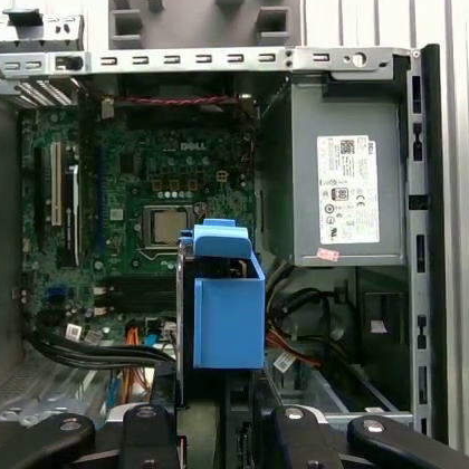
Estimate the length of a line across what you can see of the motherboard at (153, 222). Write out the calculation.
Physical span ≈ 24.1 cm
Opposite edges: (22, 223), (253, 222)
Span in the image = √((253 − 22)² + (223 − 222)²) = 231 px
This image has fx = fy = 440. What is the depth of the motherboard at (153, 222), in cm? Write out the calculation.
Depth = focal length × physical span ÷ span in the image = 440 × 24.1 ÷ 231 = 45.9 cm
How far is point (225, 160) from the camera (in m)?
0.460
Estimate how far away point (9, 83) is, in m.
0.355
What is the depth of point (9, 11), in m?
0.341
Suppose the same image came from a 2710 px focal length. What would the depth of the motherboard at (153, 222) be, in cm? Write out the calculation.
Depth = focal length × physical span ÷ span in the image = 2710 × 24.1 ÷ 231 = 282.7 cm
